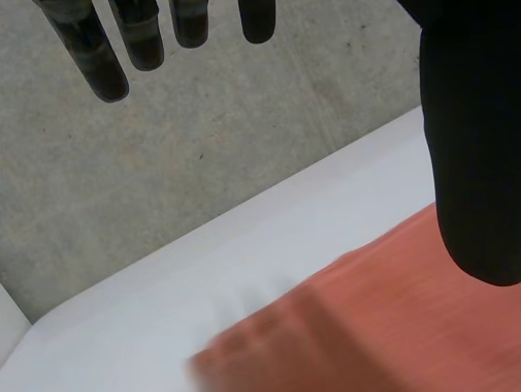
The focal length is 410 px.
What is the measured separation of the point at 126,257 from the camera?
661 mm

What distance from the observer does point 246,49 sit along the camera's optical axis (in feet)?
2.133

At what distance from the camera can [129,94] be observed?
2.047 feet

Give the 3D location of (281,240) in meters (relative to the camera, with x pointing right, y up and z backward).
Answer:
(0.023, -0.049, -0.449)

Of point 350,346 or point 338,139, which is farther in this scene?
point 338,139

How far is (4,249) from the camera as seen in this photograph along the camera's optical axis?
24.49 inches

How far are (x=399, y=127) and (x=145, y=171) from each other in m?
0.414

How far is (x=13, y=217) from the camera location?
618 millimetres

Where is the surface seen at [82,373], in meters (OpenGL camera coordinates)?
(-0.170, -0.169, -0.388)

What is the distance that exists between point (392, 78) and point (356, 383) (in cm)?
60.7

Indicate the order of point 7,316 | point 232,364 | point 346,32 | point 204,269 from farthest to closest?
point 346,32 > point 7,316 > point 204,269 > point 232,364

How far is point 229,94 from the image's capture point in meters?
0.656

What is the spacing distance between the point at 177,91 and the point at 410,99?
41.2cm

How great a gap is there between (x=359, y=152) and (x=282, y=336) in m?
0.403

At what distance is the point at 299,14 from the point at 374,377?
592 mm

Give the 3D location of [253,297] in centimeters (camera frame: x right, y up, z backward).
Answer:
(-0.6, -9.0, -35.9)

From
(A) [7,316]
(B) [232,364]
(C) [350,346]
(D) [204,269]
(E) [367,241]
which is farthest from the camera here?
(A) [7,316]

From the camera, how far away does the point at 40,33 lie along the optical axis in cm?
58.7

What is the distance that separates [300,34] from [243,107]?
152 millimetres

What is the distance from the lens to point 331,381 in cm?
23.0

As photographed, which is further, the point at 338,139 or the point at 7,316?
the point at 338,139

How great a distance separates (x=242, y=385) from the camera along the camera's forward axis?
0.264 metres

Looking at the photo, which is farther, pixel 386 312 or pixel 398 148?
pixel 398 148
